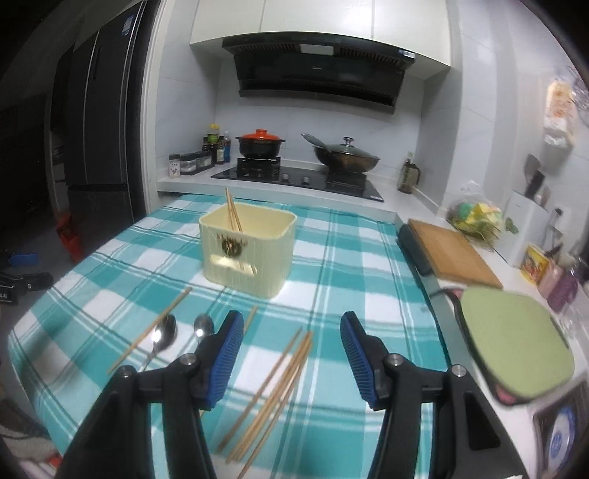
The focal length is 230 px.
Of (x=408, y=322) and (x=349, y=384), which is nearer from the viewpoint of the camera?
(x=349, y=384)

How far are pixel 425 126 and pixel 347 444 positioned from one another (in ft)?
4.466

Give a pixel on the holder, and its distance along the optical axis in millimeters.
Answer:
[247,248], 362 millimeters

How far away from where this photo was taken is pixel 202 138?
1139 millimetres

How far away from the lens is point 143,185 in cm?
81.9

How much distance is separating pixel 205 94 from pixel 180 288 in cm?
121.1

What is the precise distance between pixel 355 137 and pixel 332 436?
134.3cm

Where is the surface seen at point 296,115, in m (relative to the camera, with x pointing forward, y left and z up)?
(1.144, -0.033, 0.817)

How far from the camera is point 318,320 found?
0.373 meters

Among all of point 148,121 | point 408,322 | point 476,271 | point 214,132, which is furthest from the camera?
point 214,132

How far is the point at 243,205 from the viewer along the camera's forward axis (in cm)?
47.0

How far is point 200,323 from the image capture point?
31.4cm

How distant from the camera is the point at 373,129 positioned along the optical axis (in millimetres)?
1102

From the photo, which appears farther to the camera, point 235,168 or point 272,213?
point 235,168

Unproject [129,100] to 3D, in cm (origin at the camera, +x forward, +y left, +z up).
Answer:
(61.6, 70.0, 67.1)

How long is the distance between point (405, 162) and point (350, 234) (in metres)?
0.843

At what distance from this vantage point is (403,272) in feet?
1.736

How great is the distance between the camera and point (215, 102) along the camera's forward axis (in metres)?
1.138
